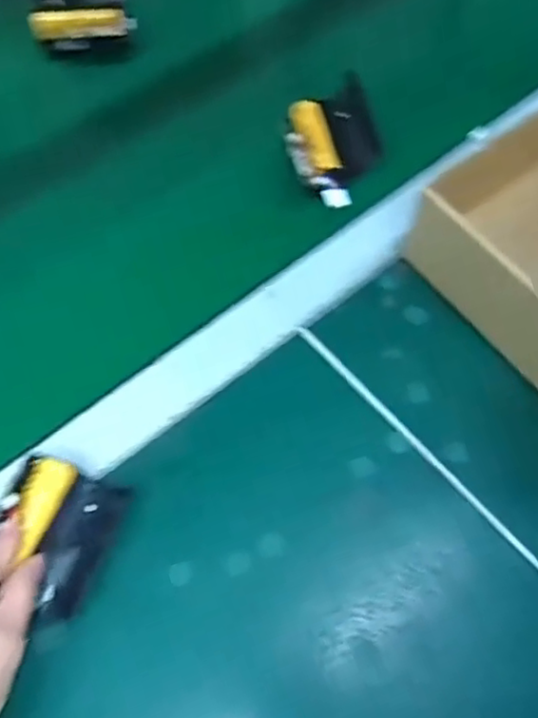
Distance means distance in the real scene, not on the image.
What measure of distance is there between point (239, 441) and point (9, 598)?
6.31 inches

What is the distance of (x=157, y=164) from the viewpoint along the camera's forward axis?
546 millimetres

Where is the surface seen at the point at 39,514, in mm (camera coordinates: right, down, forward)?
(-127, 86, 366)

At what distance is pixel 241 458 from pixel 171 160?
0.264 metres

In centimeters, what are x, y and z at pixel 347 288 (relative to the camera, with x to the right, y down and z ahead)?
(5.7, -5.1, 47.9)

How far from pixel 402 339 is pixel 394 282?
0.157 ft

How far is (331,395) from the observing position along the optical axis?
441 mm

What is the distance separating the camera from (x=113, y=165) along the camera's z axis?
551 millimetres

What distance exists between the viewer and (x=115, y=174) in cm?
55.1

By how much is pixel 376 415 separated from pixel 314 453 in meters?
0.050

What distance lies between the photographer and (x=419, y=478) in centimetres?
41.2

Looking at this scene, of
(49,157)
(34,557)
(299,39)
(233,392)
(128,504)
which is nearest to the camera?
(34,557)

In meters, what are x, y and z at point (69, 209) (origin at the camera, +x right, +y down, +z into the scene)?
(-0.165, -0.124, 0.557)

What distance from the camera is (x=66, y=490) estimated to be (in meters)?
0.381

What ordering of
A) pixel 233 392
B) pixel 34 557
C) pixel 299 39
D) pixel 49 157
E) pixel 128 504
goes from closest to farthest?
pixel 34 557
pixel 128 504
pixel 233 392
pixel 49 157
pixel 299 39

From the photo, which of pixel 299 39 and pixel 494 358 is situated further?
pixel 299 39

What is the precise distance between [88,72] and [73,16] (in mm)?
51

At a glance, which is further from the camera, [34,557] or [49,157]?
[49,157]

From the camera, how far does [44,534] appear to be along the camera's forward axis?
36.6cm

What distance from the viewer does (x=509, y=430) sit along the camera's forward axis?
0.443 m

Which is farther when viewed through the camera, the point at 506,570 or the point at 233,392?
the point at 233,392

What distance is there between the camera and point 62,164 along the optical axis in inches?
21.75

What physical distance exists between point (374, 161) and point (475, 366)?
16.8 cm
